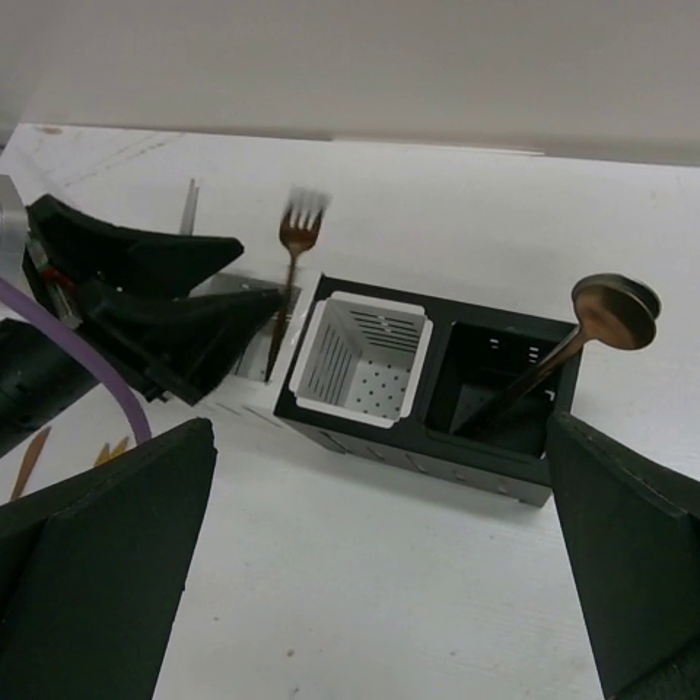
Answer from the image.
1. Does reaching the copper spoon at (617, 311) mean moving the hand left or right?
right
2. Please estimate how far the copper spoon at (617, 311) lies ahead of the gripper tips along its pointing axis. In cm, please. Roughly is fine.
14 cm
